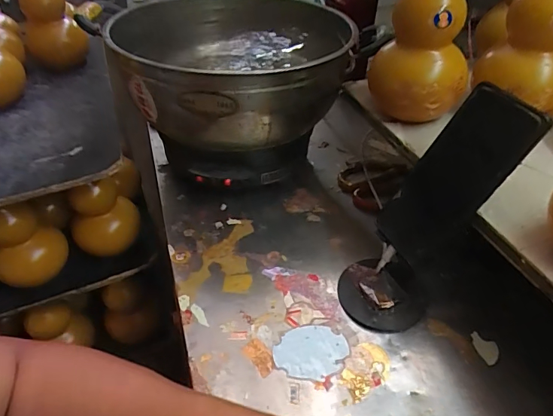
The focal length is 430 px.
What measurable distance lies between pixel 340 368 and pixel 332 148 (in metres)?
0.384

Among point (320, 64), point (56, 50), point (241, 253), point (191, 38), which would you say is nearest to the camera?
point (320, 64)

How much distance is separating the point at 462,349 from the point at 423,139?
0.215m

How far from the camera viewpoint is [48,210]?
0.687 metres

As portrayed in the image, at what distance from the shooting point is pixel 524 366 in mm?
398

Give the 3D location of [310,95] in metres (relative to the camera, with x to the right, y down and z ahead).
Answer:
(0.039, -0.128, 0.495)

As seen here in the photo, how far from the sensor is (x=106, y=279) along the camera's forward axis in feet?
2.106

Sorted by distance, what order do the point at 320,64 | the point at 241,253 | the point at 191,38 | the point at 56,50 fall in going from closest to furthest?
the point at 320,64 < the point at 241,253 < the point at 191,38 < the point at 56,50

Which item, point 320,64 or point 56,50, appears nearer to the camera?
point 320,64

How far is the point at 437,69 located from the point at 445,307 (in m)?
0.244

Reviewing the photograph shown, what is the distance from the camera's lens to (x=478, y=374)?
1.308 feet

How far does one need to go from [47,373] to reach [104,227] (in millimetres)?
358

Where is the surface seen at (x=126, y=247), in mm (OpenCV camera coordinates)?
(-231, 61, 671)

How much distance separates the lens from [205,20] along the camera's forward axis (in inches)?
25.59

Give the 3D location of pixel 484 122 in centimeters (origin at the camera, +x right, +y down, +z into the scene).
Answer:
(17.8, -7.3, 37.0)

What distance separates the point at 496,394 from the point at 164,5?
0.572m

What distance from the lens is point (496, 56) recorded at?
45.6cm

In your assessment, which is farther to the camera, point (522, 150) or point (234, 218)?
point (234, 218)

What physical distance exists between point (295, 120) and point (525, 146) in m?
0.260

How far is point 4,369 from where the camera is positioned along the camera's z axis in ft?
0.985

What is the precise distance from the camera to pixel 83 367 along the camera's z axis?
0.315 m

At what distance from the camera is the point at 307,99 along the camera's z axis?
49.9 centimetres

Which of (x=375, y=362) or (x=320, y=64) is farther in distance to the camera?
(x=320, y=64)
